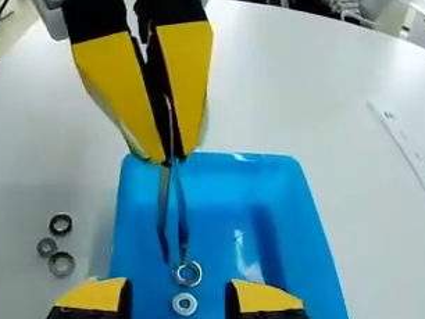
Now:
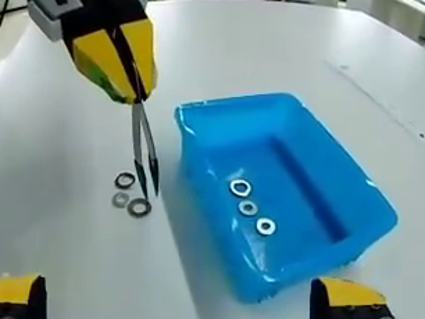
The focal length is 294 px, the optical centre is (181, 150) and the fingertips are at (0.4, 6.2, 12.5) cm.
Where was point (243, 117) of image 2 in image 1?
[234, 177]
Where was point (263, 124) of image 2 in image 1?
[253, 190]
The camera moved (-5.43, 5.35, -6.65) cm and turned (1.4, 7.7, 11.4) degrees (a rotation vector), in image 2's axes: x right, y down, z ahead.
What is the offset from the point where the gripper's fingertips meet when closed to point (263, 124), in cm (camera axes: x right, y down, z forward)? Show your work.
In image 1: (253, 190)
Lens distortion: small
Without the rotation = (253, 190) rotated by (-1.4, -7.7, -11.4) degrees = (220, 185)
Parallax in y = 185 - 124 = 61 px
Pixels from centre = 185 - 150 = 35 px
Depth = (focal length * move down - pixels from centre * move ahead) / parallax = (294 * 5.35 - 35 * (-6.65)) / 61 = (1572.9 - (-232.75)) / 61 = 1805.65 / 61 = 29.6 cm
Right of the camera ≈ 8.5 cm
Down from the camera ≈ -2.7 cm
Offset = (right, down, depth) - fingertips = (8.5, -2.7, 29.6) - (0.4, 6.2, 12.5) = (8.1, -8.9, 17.1) cm
Between the fingers? no
